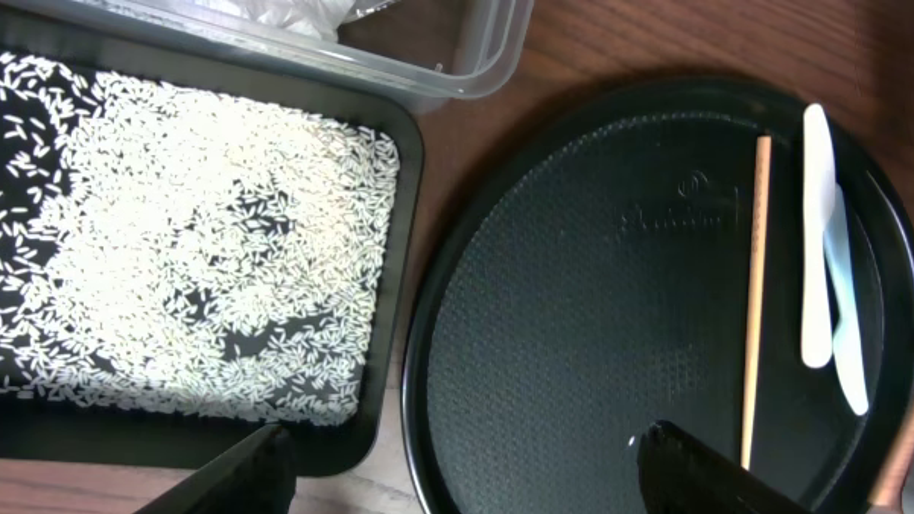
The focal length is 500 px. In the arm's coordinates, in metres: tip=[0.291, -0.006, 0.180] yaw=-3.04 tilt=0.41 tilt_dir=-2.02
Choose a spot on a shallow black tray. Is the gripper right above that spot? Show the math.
Shallow black tray: at (34, 428)
Spot straight below the gripper: (395, 298)
Gap right in the picture ≈ -0.175 m
Gap up in the picture ≈ -0.059 m
Picture right, in the arm's axes = (cos(yaw), sin(yaw)) = (cos(-3.04), sin(-3.04)) = (-0.995, -0.101)
Picture up, in the arm's axes = (-sin(yaw), cos(yaw)) = (0.101, -0.995)
Move = gap right * picture right + gap up * picture up = -0.175 * (-0.995, -0.101) + (-0.059) * (0.101, -0.995) = (0.168, 0.076) m
Target = tip + move = (0.291, -0.006) + (0.168, 0.076) = (0.459, 0.070) m
Distance to move = sqrt(0.168^2 + 0.076^2) = 0.184 m
Lined up (within 0.02 m)? 0.184 >= 0.02, so no
